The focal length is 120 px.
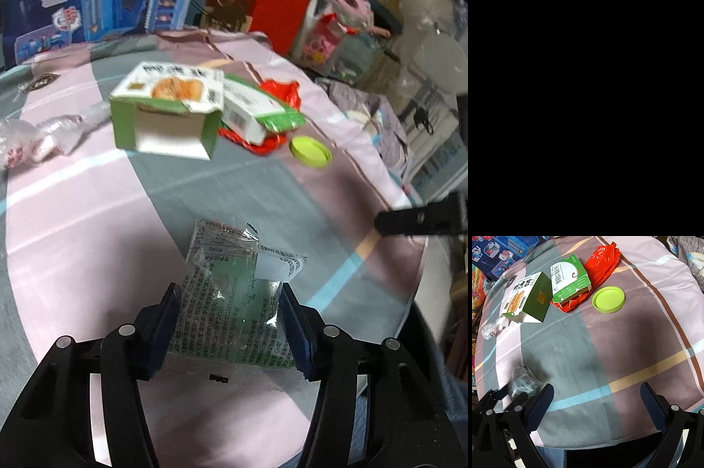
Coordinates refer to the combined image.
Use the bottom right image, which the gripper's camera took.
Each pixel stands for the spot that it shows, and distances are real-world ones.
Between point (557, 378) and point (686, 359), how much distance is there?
21.0 centimetres

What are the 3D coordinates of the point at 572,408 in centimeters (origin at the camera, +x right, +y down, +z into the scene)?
(-2.7, 9.1, 17.0)

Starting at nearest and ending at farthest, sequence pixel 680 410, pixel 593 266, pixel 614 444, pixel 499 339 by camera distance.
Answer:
pixel 680 410
pixel 614 444
pixel 593 266
pixel 499 339

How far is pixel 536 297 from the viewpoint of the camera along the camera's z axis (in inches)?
7.50

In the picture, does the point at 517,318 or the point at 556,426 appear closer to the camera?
the point at 556,426

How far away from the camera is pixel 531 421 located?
0.07 m

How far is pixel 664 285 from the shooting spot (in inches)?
6.07

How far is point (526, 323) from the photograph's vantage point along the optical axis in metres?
0.24

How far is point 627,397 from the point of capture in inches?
5.79

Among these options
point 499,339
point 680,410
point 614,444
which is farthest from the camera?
point 499,339

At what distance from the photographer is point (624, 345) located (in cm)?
16.4

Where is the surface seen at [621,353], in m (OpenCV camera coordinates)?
(0.049, 0.003, 0.163)

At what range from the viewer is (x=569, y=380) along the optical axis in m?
0.18

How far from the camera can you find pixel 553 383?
0.622 feet

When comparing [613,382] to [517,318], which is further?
[517,318]

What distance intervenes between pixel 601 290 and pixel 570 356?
13.2cm

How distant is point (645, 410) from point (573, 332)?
16.8 centimetres

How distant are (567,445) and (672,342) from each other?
0.769 feet

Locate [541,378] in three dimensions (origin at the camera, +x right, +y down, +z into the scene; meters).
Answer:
(-0.087, 0.049, 0.200)

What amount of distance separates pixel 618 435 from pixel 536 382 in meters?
0.15

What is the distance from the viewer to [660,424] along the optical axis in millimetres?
58

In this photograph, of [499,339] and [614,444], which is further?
[499,339]

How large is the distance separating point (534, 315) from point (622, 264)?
0.709 ft
